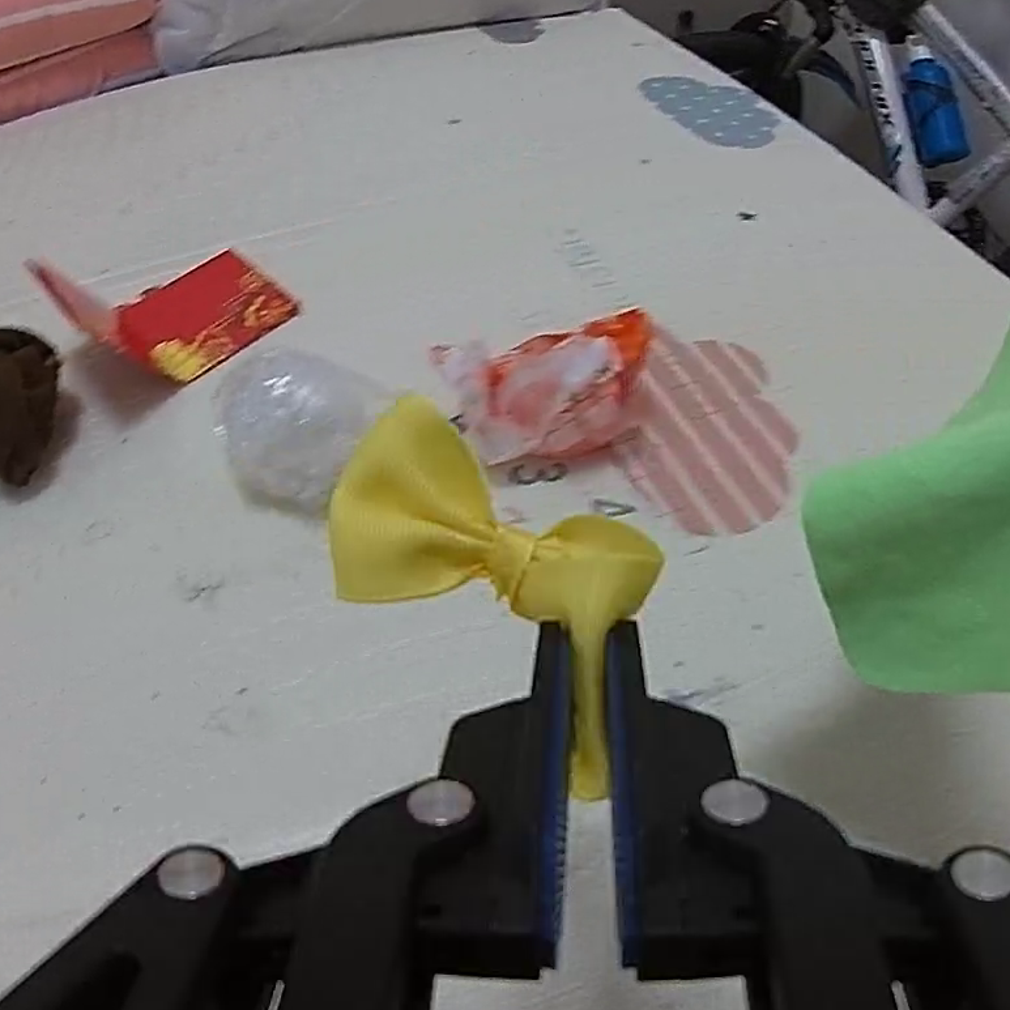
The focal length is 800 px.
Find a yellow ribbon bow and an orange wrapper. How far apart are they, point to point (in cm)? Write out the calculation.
Yellow ribbon bow: at (455, 529), depth ≈ 12.8 cm
Orange wrapper: at (572, 379), depth ≈ 33.8 cm
Difference in the image plane ≈ 4.5 cm
Depth difference = 33.8 - 12.8 = 21.0 cm
Total distance = sqrt(difference in the image plane^2 + depth difference^2) = sqrt(4.5^2 + 21.0^2) = 21.5 cm
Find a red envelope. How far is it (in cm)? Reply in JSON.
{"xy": [194, 320], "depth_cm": 42.0}
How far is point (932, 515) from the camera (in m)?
0.15
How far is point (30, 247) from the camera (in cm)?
47.2
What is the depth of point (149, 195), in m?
0.52
